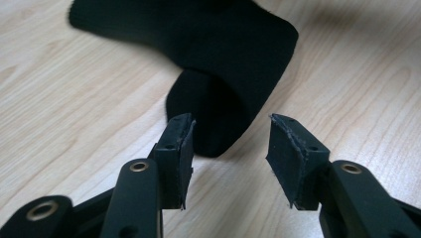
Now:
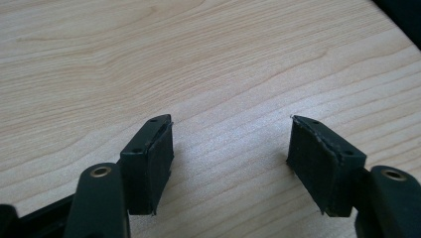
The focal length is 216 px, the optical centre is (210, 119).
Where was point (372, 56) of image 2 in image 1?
[124, 123]
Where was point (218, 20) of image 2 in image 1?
out of view
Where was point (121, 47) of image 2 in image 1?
out of view
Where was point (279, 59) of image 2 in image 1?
[23, 169]
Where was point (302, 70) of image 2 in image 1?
[46, 175]
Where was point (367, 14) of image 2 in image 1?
[127, 68]
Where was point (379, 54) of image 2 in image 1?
[132, 118]
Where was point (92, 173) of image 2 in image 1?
on the gripper
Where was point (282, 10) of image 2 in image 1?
[38, 96]
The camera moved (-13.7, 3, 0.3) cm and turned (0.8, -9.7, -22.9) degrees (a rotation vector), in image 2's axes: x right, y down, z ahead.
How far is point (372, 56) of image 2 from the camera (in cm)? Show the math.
Same point in image 1: (124, 123)
Lens distortion: small
Corrected for the turn = (124, 123) rotated by (-0.8, 9.7, 22.9) degrees = (167, 101)
Parallax in x = 167 - 372 = -205 px
Pixels from centre = 167 - 210 = -43 px
Depth = (focal length * move right - pixels from centre * move ahead) / parallax = (216 * (-13.7) - (-43) * 0.3) / (-205) = (-2959.2 - (-12.9)) / (-205) = -2946.3 / (-205) = 14.4 cm
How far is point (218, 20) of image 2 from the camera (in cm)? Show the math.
Same point in image 1: out of view, so can't triangulate
Depth ~ 16.1 cm
